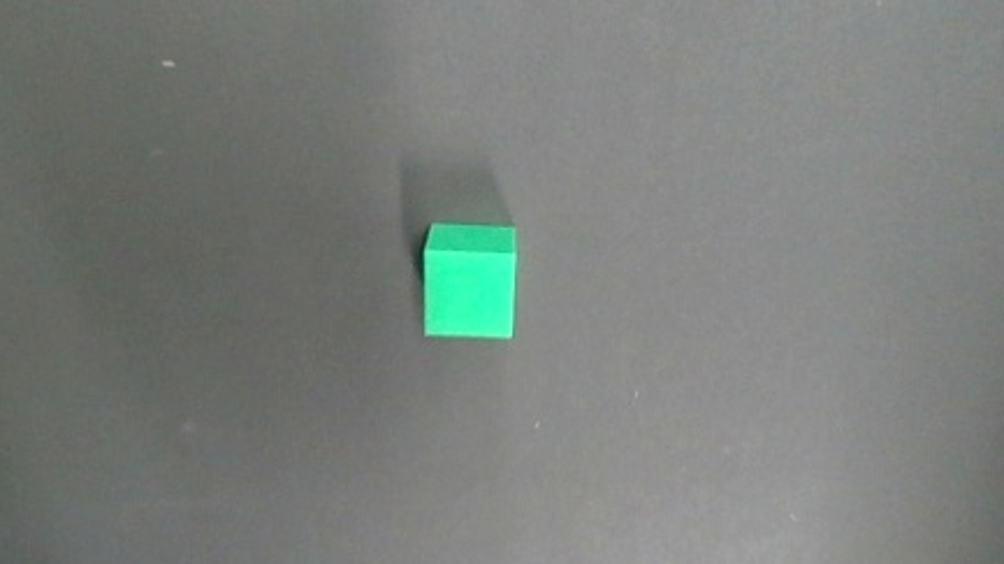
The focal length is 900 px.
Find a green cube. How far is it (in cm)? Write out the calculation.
Position in the image: (467, 256)
Edge pixels: (470, 226), (470, 335)
Apparent size = 335 - 226 = 109 px
Physical size ~ 4.3 cm
Depth = focal length * physical size / apparent size = 900 * 4.3 / 109 = 35.5 cm
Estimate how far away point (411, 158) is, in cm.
35.1
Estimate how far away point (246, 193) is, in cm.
35.8
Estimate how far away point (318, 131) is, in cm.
34.6
